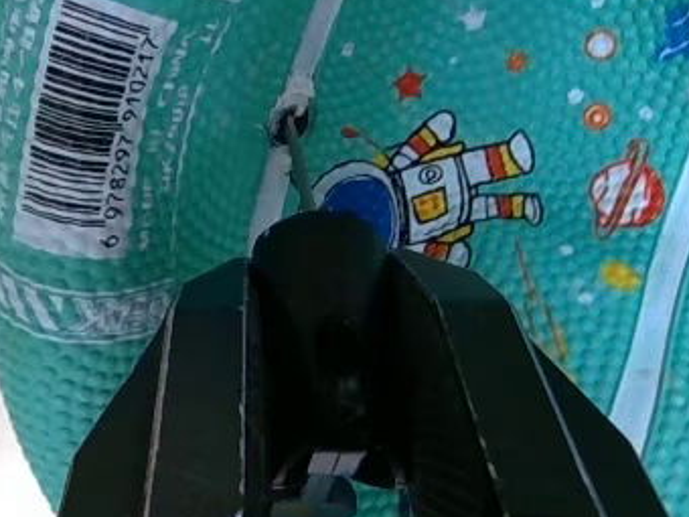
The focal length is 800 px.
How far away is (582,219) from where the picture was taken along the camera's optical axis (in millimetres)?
122

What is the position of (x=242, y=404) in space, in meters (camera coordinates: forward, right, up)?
(0.068, -0.009, -0.012)

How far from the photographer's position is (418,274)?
0.087 metres

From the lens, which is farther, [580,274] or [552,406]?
[580,274]

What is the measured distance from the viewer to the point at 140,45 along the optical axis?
0.290ft

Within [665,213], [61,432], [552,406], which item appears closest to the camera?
[552,406]

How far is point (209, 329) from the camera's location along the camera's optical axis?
7.7 centimetres

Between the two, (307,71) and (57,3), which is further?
(307,71)

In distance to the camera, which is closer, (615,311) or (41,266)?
(41,266)

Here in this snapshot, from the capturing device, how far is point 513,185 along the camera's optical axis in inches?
4.76

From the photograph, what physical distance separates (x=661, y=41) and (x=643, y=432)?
0.057 metres

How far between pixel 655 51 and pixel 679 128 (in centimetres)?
1.2

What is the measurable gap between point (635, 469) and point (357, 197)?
59 millimetres

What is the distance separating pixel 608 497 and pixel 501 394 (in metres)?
0.011

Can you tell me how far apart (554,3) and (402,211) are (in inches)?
1.44

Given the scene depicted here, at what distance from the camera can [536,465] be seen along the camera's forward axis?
0.215 feet

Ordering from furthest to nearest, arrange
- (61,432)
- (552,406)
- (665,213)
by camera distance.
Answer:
(665,213) > (61,432) > (552,406)

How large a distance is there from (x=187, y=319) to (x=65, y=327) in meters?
0.023

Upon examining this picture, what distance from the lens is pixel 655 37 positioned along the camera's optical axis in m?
0.116

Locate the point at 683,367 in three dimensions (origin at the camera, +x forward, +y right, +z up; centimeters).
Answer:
(12.4, 5.0, -1.6)

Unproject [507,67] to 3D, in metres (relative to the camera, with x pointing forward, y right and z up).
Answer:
(0.117, 0.023, 0.028)

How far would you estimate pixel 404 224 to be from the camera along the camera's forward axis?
119mm

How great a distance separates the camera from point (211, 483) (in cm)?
6.1
